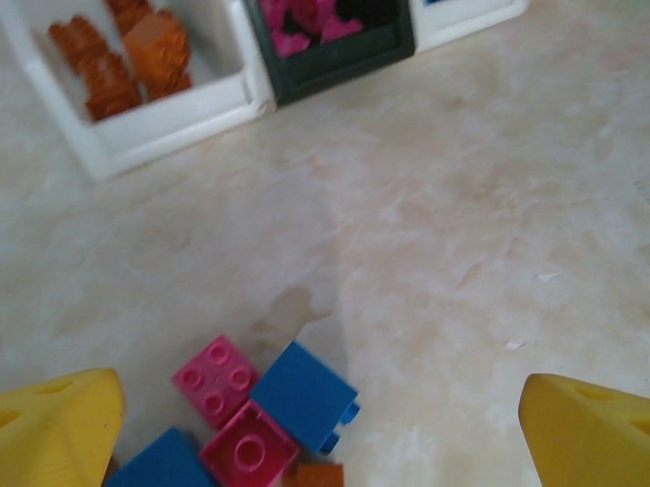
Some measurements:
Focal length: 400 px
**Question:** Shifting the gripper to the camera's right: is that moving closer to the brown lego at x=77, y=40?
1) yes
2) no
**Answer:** 2) no

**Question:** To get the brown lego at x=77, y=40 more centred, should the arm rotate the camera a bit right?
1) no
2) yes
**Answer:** 1) no

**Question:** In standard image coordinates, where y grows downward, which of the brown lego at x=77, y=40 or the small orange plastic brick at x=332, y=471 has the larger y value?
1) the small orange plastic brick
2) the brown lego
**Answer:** 1) the small orange plastic brick

